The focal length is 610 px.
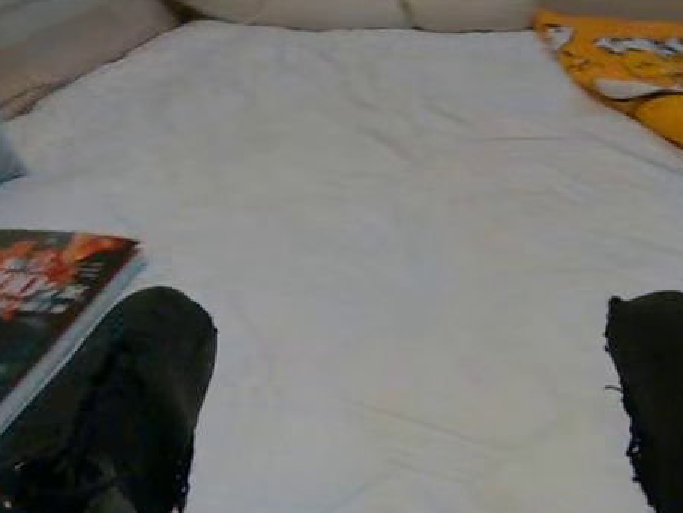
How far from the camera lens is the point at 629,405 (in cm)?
9.6

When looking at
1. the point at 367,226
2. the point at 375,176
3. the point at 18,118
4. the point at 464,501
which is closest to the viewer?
the point at 464,501

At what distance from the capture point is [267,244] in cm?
51.4

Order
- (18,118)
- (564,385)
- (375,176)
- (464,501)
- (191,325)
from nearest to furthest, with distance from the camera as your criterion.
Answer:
(191,325) < (464,501) < (564,385) < (375,176) < (18,118)

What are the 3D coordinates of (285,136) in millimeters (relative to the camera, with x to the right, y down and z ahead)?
(-66, -139, 722)

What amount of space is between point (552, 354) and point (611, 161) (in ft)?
1.156

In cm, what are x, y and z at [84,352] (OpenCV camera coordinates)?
(-3.2, 1.2, 7.7)

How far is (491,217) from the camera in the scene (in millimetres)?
562

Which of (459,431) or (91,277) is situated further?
(91,277)

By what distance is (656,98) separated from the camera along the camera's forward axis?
0.757m

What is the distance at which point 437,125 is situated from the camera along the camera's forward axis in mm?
759

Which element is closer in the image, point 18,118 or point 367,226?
point 367,226

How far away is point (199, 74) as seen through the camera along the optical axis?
913 mm

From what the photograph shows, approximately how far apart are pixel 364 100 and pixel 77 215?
0.425m

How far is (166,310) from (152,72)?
0.907 metres

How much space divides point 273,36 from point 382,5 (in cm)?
23.1

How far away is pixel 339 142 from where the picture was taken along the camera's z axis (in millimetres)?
708

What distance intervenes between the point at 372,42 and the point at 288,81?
26.3 centimetres

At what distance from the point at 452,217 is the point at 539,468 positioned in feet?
0.911

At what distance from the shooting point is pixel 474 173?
642 mm

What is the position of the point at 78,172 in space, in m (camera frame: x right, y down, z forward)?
(-0.266, -0.084, 0.631)

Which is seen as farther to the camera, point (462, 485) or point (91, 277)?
point (91, 277)

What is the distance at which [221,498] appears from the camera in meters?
0.313
